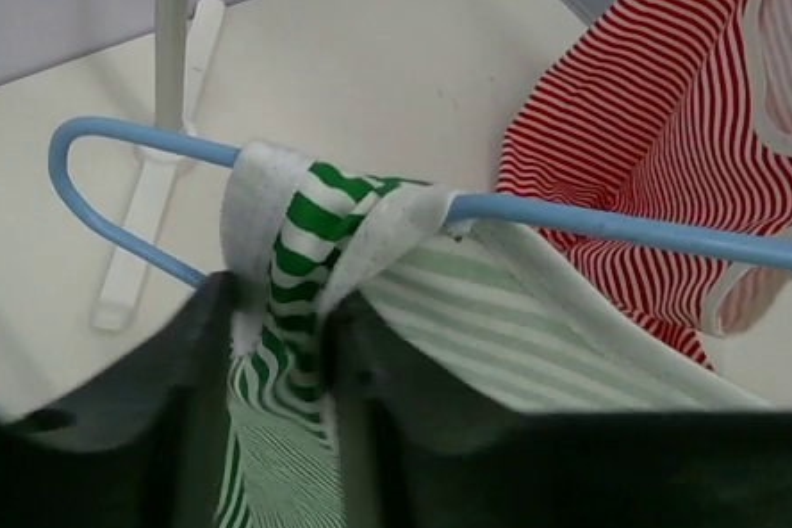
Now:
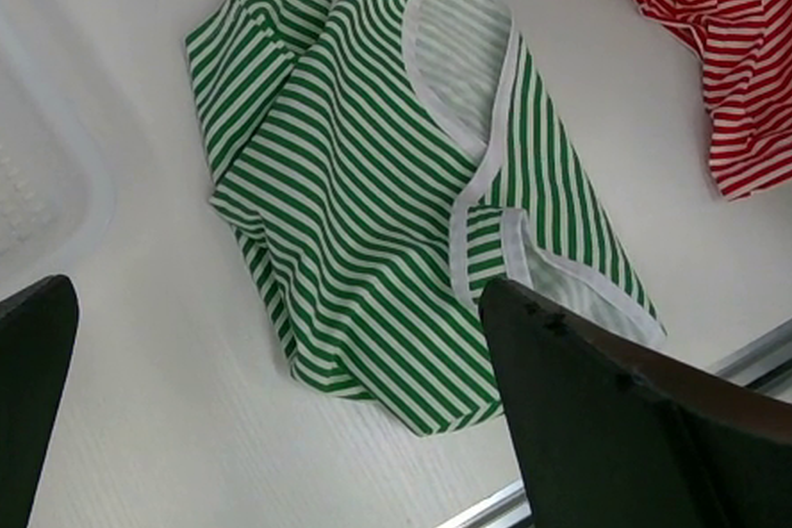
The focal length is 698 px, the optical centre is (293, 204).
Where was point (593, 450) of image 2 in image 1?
on the gripper
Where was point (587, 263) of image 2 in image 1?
out of view
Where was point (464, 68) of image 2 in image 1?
hidden
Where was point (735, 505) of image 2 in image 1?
on the gripper
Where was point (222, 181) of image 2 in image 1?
hidden
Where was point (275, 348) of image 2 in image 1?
out of view
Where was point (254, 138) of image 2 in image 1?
hidden
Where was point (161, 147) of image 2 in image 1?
hidden
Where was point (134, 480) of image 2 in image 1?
out of view
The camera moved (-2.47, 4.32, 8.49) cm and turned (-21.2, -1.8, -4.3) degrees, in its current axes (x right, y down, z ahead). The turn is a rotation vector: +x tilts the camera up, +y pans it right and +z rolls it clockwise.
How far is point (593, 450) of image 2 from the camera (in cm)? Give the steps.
In image 1: it moves with the camera, so can't triangulate
Estimated depth: about 9.8 cm
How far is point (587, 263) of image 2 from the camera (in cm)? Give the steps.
In image 1: out of view, so can't triangulate
Estimated depth: about 42.5 cm
